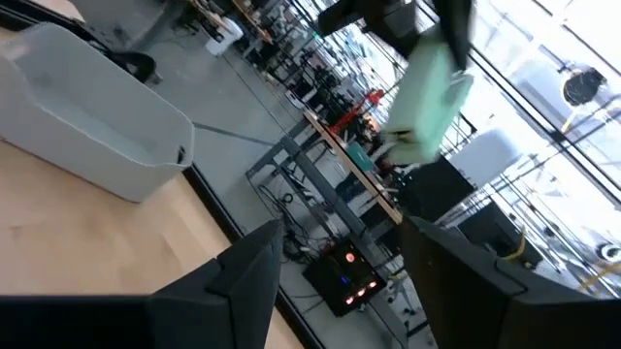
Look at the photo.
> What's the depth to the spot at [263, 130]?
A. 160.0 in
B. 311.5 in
A
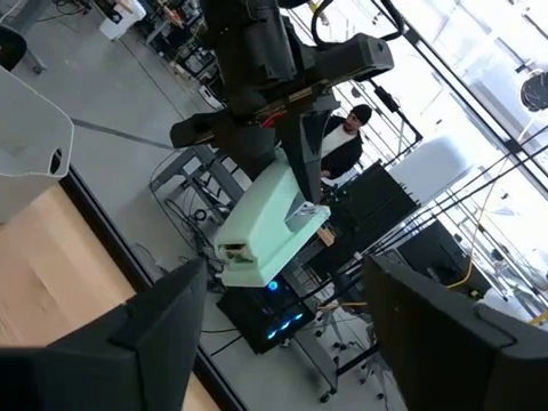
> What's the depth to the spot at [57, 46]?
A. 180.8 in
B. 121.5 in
B
